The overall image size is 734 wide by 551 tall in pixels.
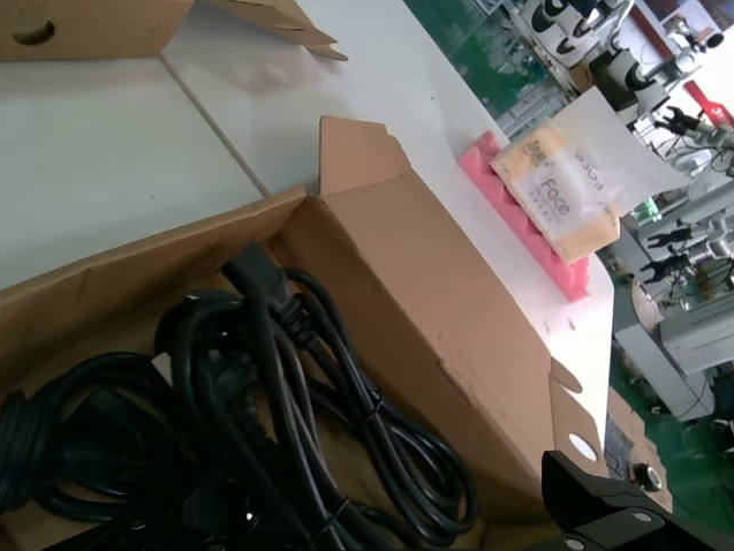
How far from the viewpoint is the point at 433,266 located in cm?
33.0

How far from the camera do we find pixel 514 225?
548 mm

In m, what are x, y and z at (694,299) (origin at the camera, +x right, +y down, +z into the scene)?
(2.078, 0.150, 2.829)

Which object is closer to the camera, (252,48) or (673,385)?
(252,48)

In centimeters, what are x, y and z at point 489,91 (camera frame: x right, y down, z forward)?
(108.3, -163.0, 398.6)

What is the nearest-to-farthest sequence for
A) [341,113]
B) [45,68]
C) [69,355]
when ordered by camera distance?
[69,355] < [45,68] < [341,113]

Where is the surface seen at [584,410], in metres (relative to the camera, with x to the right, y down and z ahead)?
(0.183, 0.114, 0.376)

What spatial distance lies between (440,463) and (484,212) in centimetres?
34.5

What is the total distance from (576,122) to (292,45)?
307 millimetres

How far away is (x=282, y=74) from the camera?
1.277ft

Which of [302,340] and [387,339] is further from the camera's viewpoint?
[387,339]

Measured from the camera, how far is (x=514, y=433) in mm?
265

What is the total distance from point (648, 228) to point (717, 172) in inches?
33.71

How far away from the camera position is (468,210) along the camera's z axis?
0.499 meters

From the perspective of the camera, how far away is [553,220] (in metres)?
0.517

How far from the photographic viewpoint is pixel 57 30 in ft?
0.738

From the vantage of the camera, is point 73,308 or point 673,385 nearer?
point 73,308

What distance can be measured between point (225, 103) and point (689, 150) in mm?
4653

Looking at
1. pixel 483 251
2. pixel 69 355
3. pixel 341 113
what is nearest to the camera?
pixel 69 355

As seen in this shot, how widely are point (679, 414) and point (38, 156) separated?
2677 millimetres

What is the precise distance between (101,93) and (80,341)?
154mm

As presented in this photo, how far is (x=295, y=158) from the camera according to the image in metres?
0.341

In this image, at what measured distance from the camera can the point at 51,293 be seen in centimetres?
13.7
